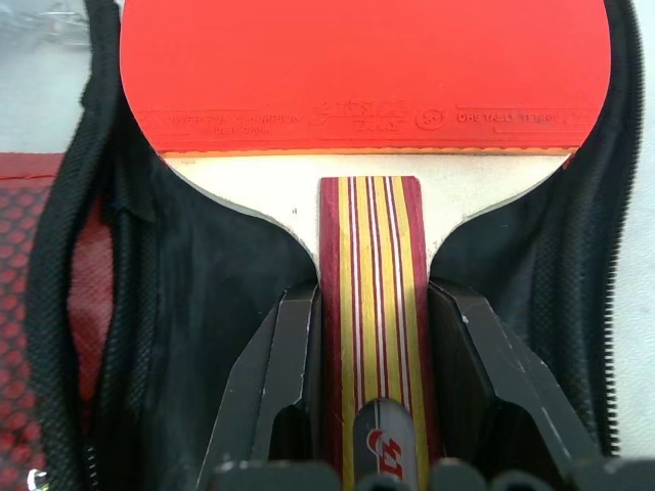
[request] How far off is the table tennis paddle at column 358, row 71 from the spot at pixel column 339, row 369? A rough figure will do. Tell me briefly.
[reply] About 0.08 m apart.
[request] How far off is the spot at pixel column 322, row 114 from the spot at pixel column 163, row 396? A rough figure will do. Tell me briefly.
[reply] About 0.08 m apart.
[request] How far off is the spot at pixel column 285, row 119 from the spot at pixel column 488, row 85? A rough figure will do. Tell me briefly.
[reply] About 0.05 m apart.
